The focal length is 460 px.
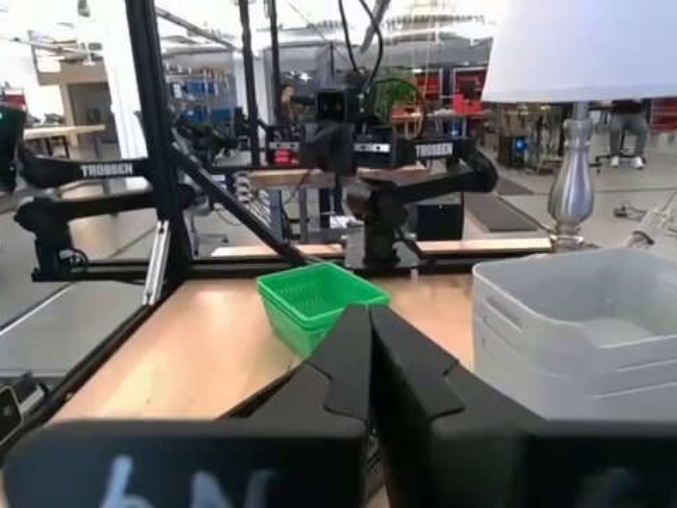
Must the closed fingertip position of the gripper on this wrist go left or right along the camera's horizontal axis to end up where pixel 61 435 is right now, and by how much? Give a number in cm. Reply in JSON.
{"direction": "left", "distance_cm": 2.7}

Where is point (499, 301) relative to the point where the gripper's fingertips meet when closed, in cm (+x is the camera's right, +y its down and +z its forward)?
(13.3, 2.2, 28.7)

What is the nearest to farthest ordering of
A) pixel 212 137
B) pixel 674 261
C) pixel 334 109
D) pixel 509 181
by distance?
pixel 674 261 → pixel 334 109 → pixel 212 137 → pixel 509 181

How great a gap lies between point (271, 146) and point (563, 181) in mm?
1672

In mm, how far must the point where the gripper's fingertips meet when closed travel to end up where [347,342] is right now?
28

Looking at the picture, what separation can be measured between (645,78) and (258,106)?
7.238 ft

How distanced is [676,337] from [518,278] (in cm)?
15.4

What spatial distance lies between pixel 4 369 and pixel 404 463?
2440mm

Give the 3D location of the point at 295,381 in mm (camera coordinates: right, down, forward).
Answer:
(-6, 19, 67)

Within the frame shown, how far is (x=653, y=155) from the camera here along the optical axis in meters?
5.10

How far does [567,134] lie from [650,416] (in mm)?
387

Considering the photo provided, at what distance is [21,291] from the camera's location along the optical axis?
2784 millimetres

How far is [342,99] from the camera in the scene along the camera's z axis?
64.4 centimetres

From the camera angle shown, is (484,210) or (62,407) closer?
(62,407)

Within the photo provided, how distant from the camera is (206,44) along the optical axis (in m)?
3.86

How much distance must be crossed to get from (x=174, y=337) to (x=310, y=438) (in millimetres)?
629

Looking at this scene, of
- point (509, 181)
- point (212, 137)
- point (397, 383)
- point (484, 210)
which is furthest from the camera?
point (509, 181)

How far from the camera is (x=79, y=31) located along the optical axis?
400.3cm

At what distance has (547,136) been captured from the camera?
4751mm

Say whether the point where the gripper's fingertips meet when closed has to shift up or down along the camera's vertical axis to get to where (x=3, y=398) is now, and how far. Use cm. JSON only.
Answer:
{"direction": "down", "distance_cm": 11.5}

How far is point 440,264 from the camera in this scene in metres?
0.79

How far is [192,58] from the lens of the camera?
12.630 feet

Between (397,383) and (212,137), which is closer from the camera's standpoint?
(397,383)

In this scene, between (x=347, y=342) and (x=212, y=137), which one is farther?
(x=212, y=137)

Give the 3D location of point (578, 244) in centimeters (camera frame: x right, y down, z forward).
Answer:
(35.6, -1.4, 67.8)

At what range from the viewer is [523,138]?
4861mm

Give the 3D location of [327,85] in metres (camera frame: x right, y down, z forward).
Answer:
(-0.016, -0.244, 0.654)
